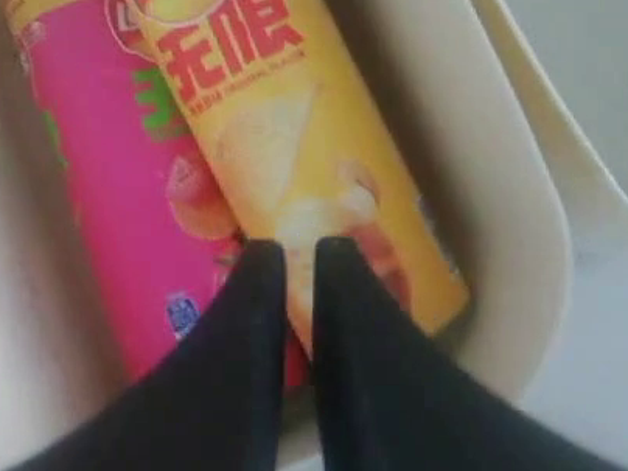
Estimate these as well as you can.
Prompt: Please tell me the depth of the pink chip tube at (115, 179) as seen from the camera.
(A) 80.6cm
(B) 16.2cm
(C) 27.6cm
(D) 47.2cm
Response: (C)

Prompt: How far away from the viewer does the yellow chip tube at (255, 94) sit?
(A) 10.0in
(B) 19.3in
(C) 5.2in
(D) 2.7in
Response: (A)

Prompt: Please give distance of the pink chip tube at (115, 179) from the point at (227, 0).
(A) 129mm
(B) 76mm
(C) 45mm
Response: (B)

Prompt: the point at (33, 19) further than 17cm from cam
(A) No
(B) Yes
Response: (B)

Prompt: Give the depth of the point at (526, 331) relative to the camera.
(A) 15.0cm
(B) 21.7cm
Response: (B)

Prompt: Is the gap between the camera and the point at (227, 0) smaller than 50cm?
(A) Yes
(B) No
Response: (A)

